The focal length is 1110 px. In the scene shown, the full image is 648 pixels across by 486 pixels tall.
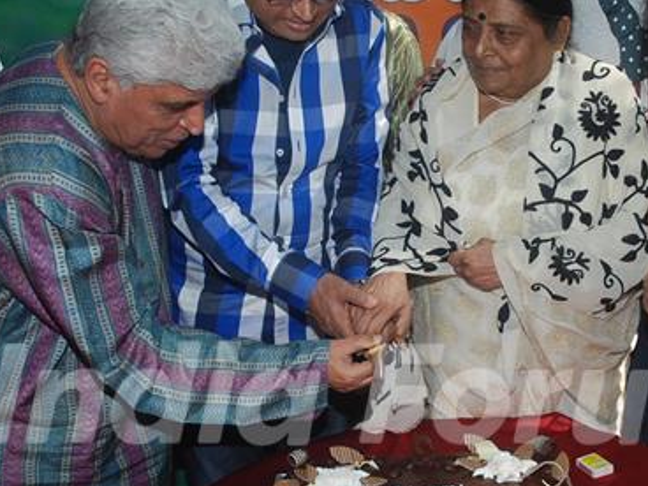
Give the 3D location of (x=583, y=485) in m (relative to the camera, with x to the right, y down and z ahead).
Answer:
(0.52, 0.49, 2.20)

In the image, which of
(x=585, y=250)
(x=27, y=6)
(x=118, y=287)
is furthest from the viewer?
(x=27, y=6)

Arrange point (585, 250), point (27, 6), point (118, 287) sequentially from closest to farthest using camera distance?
point (118, 287), point (585, 250), point (27, 6)

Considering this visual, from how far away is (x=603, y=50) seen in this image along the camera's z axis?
321 cm

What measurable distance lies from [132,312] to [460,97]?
1152mm

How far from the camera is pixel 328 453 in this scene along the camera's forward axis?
2.46m

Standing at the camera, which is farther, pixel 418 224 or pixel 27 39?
pixel 27 39

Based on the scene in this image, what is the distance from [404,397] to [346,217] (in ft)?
1.64

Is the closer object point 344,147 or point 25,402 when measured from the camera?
point 25,402

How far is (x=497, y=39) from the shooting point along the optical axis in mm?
2758

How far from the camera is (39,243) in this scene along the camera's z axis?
2107 millimetres

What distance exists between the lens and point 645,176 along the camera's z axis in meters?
2.76

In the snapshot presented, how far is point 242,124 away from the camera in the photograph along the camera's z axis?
2.80 metres

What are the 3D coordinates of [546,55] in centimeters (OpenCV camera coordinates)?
(57, -48, 280)

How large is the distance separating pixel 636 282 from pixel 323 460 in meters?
0.94

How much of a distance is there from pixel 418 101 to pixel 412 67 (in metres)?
0.34

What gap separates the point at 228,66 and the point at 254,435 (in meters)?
1.02

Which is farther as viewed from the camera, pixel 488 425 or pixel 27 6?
pixel 27 6

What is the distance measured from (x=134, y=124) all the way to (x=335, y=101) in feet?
2.49

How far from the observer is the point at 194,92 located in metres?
2.20

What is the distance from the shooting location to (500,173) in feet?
9.33

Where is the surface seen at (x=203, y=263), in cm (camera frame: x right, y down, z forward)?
(-31, 5, 287)

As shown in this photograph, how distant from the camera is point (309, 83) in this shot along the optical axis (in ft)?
9.32
